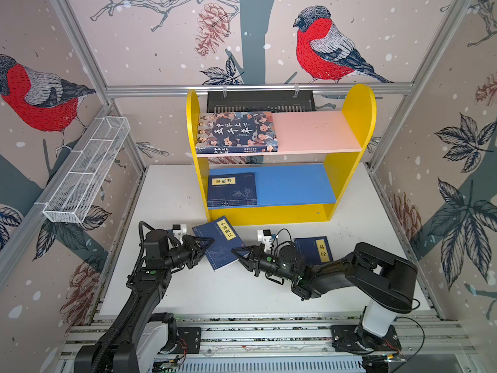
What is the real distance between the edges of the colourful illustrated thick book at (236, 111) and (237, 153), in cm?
17.2
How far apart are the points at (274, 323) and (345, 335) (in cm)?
21.9
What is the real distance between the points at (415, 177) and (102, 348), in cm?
108.6
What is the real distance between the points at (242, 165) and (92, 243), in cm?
72.7
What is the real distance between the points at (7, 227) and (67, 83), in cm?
47.5
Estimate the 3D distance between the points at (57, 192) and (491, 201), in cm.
118.0
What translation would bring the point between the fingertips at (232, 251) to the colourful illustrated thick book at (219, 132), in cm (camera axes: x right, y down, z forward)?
-3.5, -37.0, -5.8
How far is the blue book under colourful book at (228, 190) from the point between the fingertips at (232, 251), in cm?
24.6
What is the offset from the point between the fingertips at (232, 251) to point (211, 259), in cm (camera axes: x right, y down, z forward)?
-6.2, 1.8, -2.8
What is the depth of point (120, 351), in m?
0.410
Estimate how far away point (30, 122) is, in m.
0.648
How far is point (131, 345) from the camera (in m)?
0.420
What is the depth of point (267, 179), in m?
0.984
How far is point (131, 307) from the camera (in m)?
0.512
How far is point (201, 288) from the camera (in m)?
0.878
